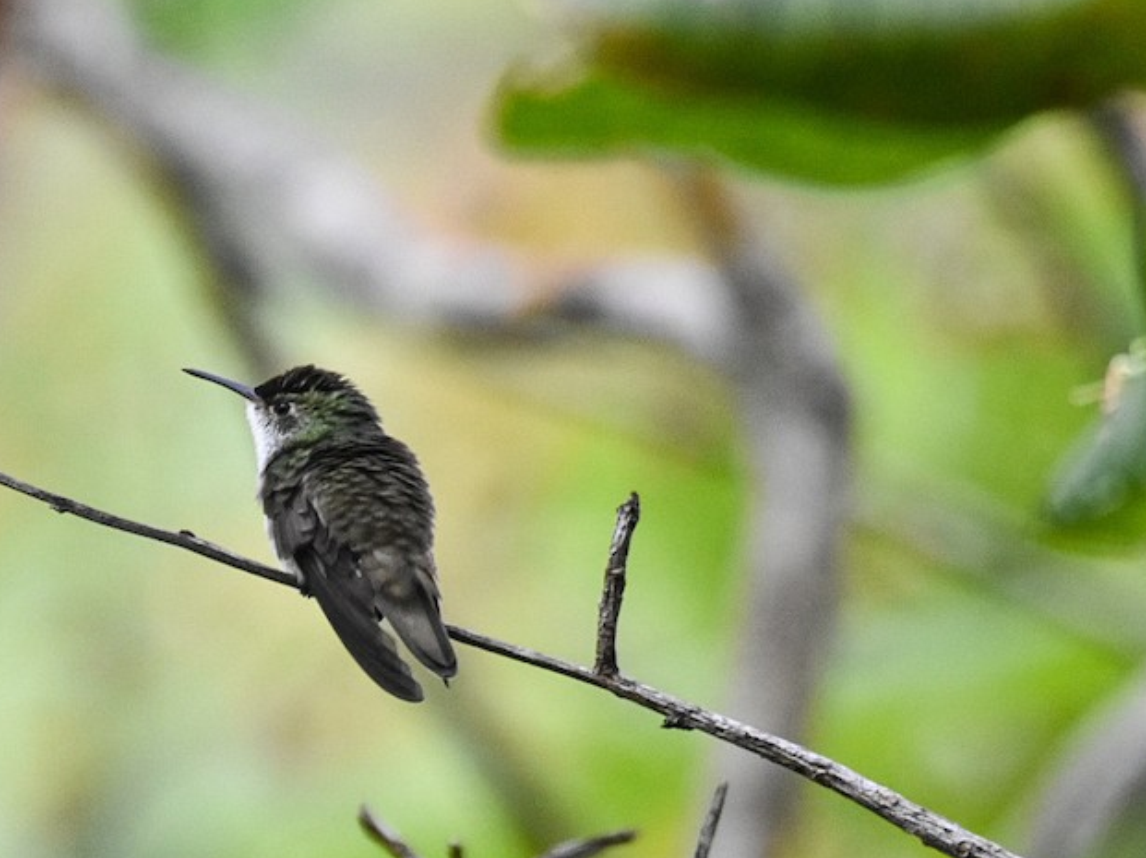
Can you estimate how wide the hummingbird actually is? Round it. Answer in a sentence.

It's about 4 cm across.

If I'm looking through this camera, how far away is the hummingbird? Round it. Answer in a sentence.

I'd estimate 84 cm.

So how far away from us is the thin stick located at (764, 750) in this picture? Round it. Answer in a sentence.

The thin stick located at (764, 750) sits about 68 cm away.

